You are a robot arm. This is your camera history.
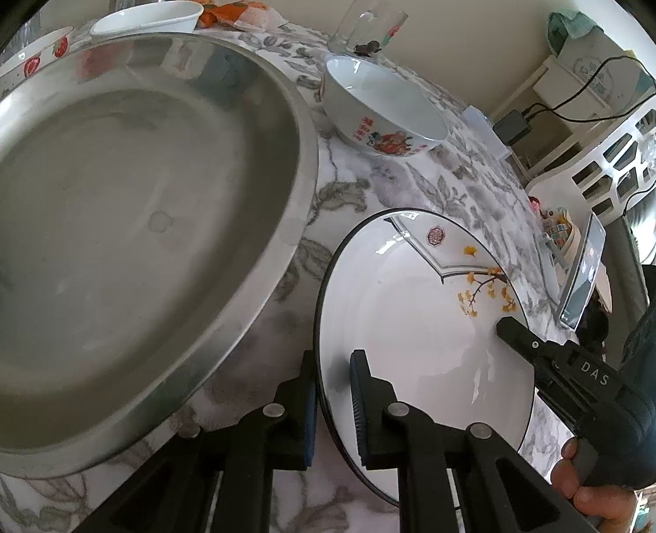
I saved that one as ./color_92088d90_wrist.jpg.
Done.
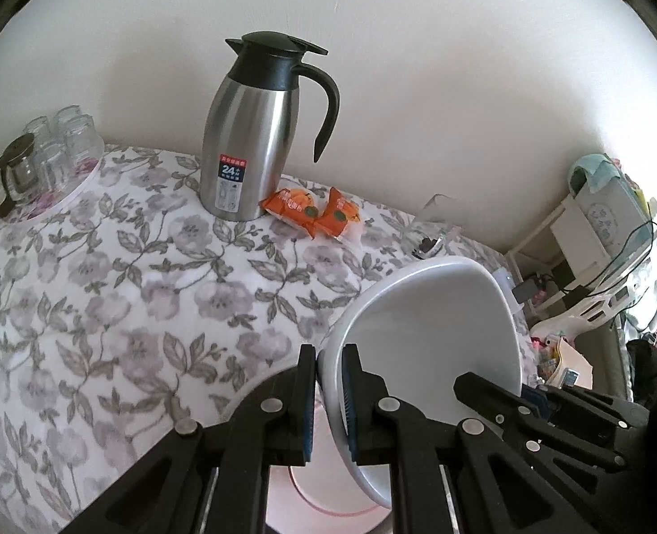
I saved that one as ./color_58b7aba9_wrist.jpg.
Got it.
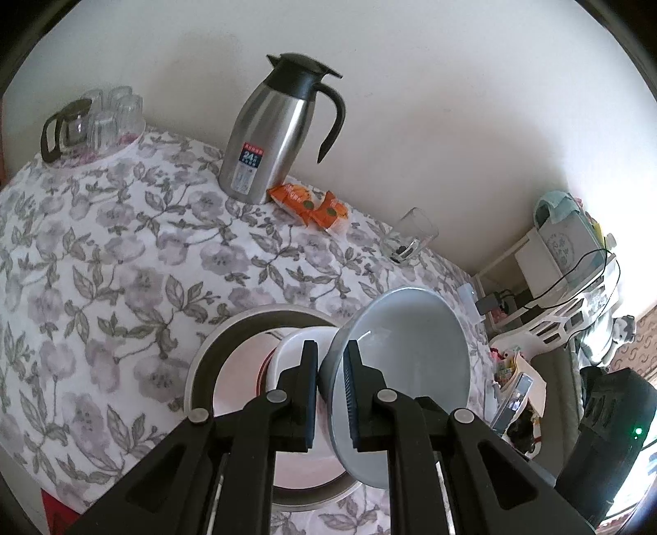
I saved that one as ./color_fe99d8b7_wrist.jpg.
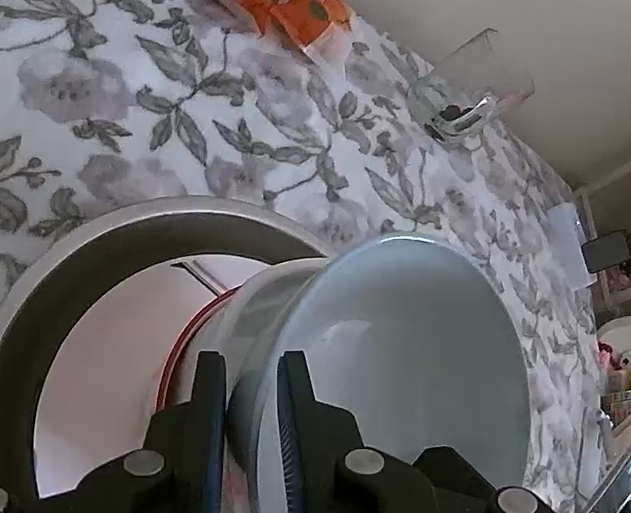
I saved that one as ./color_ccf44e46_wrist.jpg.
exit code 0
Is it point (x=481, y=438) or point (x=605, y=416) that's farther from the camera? point (x=605, y=416)
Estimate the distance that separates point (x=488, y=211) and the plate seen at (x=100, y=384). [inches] ~17.7 in
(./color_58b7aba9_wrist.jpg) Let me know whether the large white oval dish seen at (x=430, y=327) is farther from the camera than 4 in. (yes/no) yes
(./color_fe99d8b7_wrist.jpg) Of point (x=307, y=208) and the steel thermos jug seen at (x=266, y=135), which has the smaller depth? the steel thermos jug seen at (x=266, y=135)
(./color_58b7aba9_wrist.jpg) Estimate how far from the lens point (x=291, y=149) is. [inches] ~19.4 in
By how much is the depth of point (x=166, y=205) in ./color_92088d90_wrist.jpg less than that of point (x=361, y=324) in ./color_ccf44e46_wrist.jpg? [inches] 2.2 in
